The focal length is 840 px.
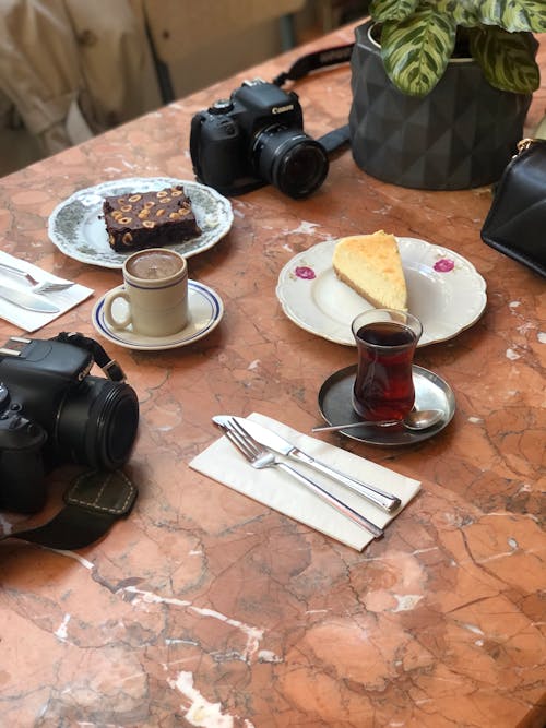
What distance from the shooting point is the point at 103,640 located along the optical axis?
29.7 inches

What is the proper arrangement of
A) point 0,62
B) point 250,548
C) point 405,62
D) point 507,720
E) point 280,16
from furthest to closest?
point 280,16 → point 0,62 → point 405,62 → point 250,548 → point 507,720

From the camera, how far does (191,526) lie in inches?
33.7

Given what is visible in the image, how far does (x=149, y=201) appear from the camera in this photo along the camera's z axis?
4.26 feet

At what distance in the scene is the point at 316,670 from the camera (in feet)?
2.38

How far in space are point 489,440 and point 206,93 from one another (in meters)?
1.08

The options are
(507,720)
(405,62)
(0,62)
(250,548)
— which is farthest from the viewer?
(0,62)

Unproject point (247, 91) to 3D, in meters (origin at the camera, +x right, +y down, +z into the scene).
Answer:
(-0.04, -0.46, 1.42)

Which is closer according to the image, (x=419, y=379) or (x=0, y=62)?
(x=419, y=379)

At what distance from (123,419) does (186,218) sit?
0.44m

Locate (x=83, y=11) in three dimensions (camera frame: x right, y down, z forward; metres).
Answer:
(-0.52, -0.96, 2.28)

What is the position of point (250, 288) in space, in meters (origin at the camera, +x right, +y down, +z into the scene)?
(-0.03, -0.11, 1.21)

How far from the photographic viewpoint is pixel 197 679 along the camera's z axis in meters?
0.72

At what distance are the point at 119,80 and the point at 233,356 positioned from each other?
1571 millimetres

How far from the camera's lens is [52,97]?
2260mm

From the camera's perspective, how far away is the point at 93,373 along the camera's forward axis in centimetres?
105

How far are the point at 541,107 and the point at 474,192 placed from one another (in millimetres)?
330

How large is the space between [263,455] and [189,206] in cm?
51

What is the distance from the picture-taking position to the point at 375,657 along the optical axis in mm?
732

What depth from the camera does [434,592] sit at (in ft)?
2.57

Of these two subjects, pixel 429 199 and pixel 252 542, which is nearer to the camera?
pixel 252 542

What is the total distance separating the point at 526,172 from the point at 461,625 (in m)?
0.69

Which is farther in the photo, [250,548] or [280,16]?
[280,16]
